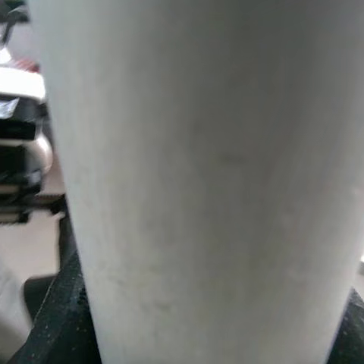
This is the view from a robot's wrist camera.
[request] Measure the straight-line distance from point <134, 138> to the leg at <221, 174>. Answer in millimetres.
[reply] 14 mm
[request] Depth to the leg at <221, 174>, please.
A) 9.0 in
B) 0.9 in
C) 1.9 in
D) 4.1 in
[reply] C)
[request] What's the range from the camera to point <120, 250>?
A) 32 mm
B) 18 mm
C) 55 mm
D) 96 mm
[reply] C)
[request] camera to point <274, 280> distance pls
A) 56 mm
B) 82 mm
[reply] A)
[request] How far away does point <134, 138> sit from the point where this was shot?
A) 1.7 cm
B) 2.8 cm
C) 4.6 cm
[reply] C)
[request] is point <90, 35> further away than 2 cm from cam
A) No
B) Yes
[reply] B)
